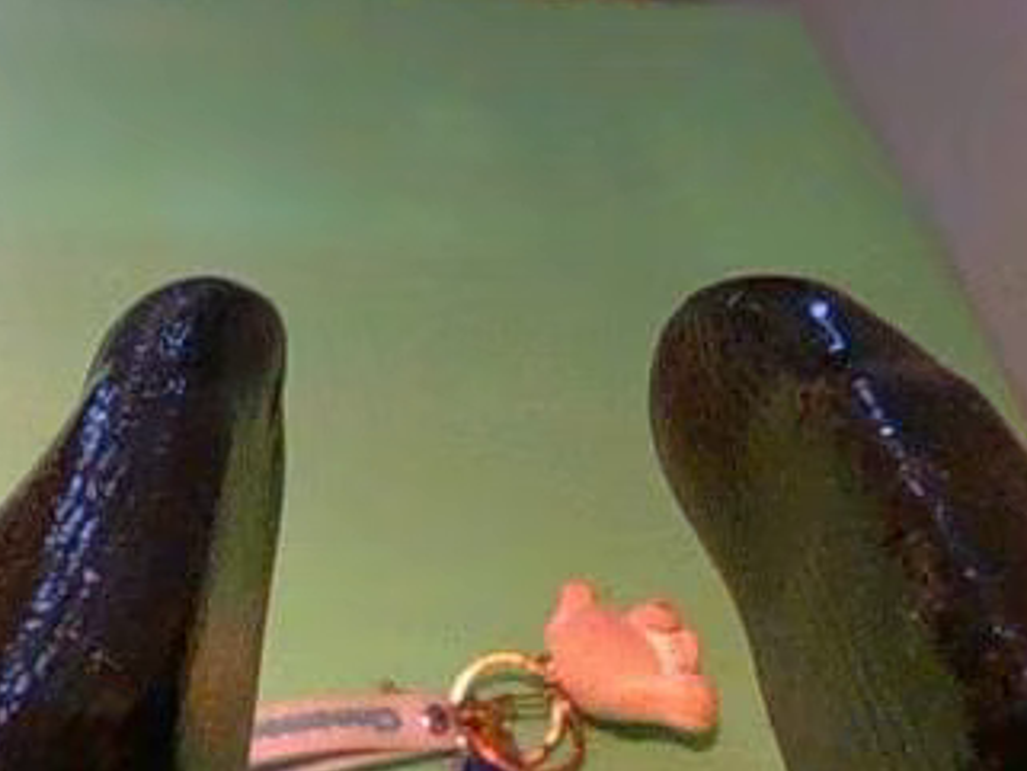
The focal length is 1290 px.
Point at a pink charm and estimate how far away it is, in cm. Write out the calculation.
Location: (628, 663)
Edges: (546, 639), (710, 681)
Apparent span = sqrt((710 - 546)^2 + (681 - 639)^2) = 169 px
Physical span ≈ 3.9 cm
Distance from the camera = focal length * physical span / apparent span = 1290 * 3.9 / 169 = 29.8 cm
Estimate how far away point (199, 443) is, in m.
0.075
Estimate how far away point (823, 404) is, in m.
0.080
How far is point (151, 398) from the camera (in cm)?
7.8
